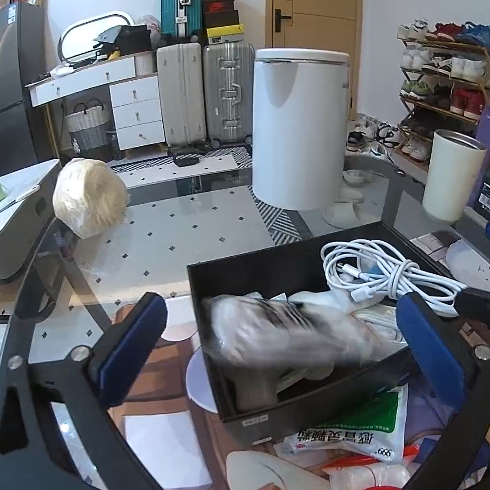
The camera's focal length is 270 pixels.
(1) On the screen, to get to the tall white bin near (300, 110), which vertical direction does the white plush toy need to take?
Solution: up
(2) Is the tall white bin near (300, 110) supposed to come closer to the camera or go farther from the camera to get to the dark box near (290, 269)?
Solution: closer
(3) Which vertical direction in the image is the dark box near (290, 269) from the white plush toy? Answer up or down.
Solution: down
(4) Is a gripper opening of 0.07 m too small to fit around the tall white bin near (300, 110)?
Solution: yes
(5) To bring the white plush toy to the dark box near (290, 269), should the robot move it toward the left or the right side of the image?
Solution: right
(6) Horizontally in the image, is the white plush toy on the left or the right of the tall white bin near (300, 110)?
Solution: left
